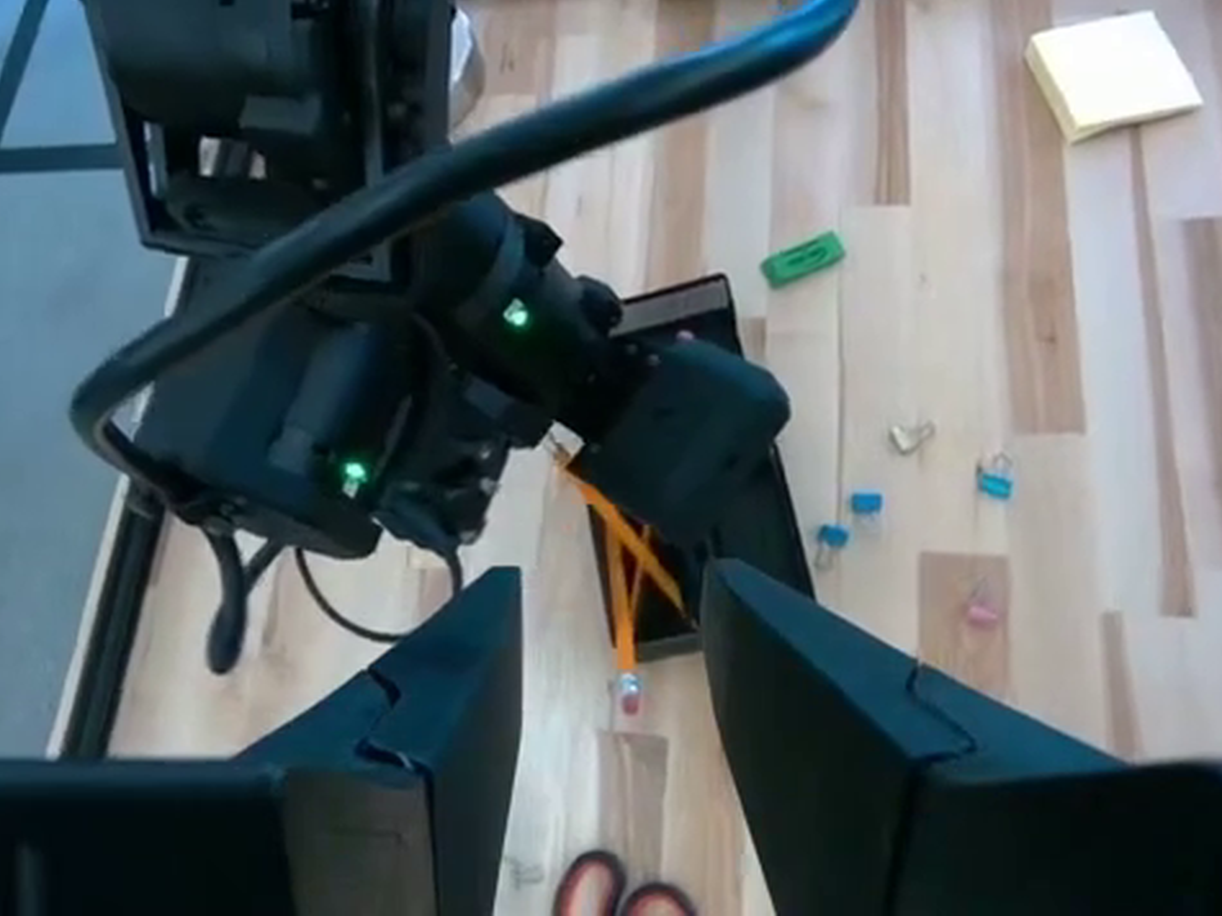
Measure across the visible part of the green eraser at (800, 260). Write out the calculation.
Physical size ~ 5.1 cm
Edge pixels: (764, 276), (840, 243)
Size in the image = sqrt((840 - 764)**2 + (276 - 243)**2) = 83 px
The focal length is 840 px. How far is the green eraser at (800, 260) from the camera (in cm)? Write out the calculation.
Distance from the camera = focal length * physical size / size in the image = 840 * 5.1 / 83 = 51.6 cm
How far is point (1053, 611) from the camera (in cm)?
44.2
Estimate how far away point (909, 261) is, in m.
0.52
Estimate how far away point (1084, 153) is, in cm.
51.5
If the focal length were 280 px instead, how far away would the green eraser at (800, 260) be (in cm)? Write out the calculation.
Distance from the camera = focal length * physical size / size in the image = 280 * 5.1 / 83 = 17.2 cm
